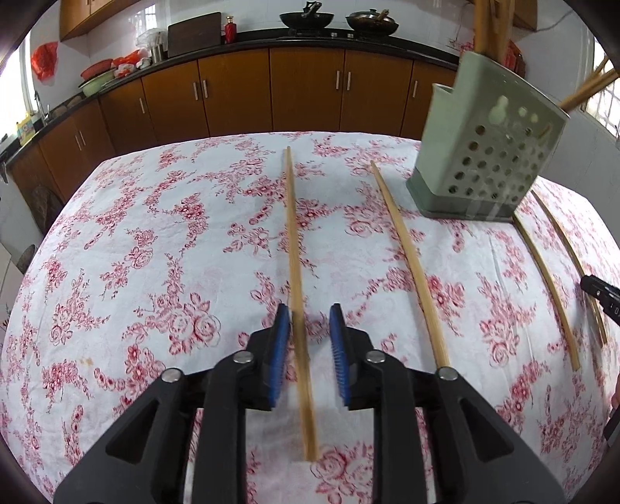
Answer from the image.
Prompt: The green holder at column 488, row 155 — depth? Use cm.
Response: Around 13.3 centimetres

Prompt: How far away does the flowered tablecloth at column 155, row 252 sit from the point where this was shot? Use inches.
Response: Around 6.0 inches

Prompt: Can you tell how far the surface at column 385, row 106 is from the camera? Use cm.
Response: Around 109.0 centimetres

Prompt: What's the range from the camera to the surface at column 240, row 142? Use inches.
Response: Around 9.9 inches

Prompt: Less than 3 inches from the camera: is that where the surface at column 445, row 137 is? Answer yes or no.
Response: No

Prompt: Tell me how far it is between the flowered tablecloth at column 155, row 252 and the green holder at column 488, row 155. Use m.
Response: Around 0.262 metres

